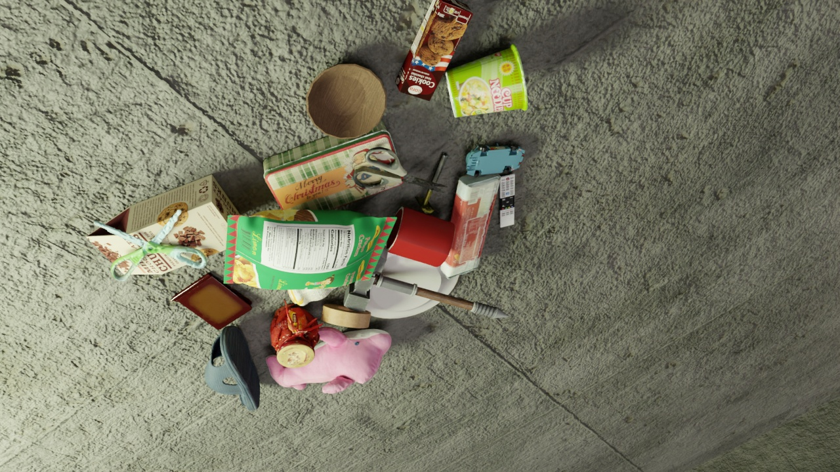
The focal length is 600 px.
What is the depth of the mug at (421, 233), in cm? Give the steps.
Edge pixels: (392, 231), (450, 249)
Physical size across the line of sight ≈ 10.9 cm
Size in the image = sqrt((450 - 392)^2 + (249 - 231)^2) = 61 px
Depth = focal length * physical size / size in the image = 600 * 10.9 / 61 = 107.2 cm
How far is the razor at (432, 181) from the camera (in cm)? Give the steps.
Edge pixels: (441, 152), (428, 214)
Physical size across the line of sight ≈ 10.9 cm
Size in the image = sqrt((441 - 428)^2 + (214 - 152)^2) = 63 px
Depth = focal length * physical size / size in the image = 600 * 10.9 / 63 = 103.8 cm
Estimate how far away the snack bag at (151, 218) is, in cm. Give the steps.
Edge pixels: (104, 256), (234, 205)
Physical size across the line of sight ≈ 21.8 cm
Size in the image = sqrt((234 - 104)^2 + (256 - 205)^2) = 140 px
Depth = focal length * physical size / size in the image = 600 * 21.8 / 140 = 93.4 cm
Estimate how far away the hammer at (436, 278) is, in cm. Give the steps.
Edge pixels: (375, 272), (506, 317)
Physical size across the line of sight ≈ 26.5 cm
Size in the image = sqrt((506 - 375)^2 + (317 - 272)^2) = 139 px
Depth = focal length * physical size / size in the image = 600 * 26.5 / 139 = 114.4 cm
